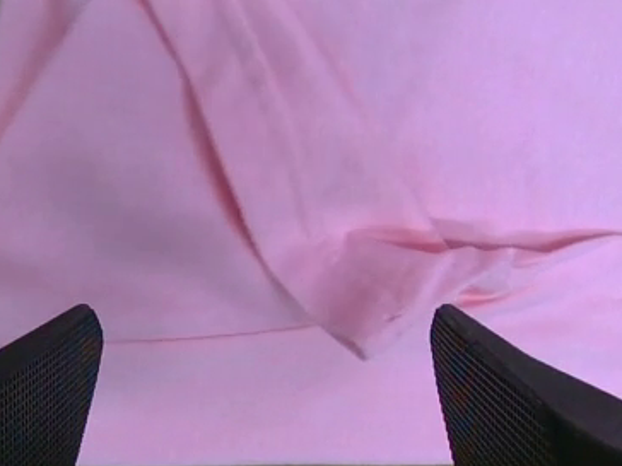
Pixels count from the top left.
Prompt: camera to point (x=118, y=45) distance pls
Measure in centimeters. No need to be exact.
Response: 19 cm

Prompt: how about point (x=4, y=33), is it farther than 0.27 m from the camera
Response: no

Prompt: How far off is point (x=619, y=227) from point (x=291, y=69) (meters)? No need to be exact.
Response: 0.16 m

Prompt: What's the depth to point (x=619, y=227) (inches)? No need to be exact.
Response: 11 in

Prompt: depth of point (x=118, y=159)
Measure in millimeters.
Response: 200 mm

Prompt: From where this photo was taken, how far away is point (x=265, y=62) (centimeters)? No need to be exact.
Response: 20 cm

